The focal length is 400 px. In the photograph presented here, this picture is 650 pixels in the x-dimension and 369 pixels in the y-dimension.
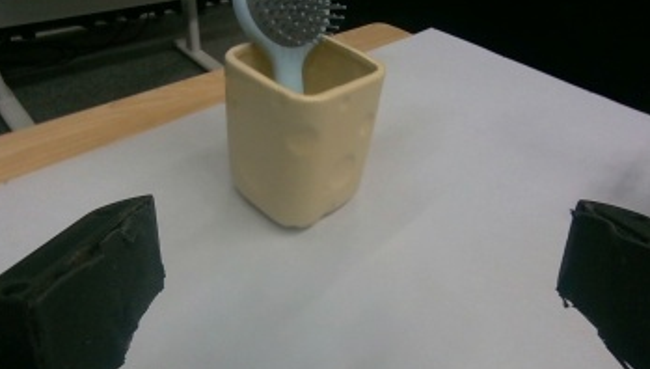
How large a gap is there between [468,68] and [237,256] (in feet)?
1.407

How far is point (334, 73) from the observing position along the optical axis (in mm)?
297

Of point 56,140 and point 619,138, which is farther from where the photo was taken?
point 619,138

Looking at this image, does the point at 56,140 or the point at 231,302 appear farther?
the point at 56,140

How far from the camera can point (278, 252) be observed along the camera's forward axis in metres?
0.280

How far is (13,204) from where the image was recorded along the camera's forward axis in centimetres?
28.3

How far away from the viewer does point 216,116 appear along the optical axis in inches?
15.56

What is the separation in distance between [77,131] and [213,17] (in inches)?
78.53

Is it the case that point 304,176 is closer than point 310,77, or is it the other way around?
point 304,176

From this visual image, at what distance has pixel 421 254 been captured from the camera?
29.4cm

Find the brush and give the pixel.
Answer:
(287,6)

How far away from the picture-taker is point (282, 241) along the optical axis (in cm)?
28.7

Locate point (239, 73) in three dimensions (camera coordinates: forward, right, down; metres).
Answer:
(0.243, -0.051, -0.066)

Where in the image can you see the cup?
[302,140]

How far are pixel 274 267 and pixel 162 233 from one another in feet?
0.271

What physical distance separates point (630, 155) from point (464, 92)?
0.616 ft

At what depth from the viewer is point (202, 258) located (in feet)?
0.877

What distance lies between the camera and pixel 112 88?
5.113 ft

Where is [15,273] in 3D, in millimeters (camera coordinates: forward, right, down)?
(59, -47, 13)
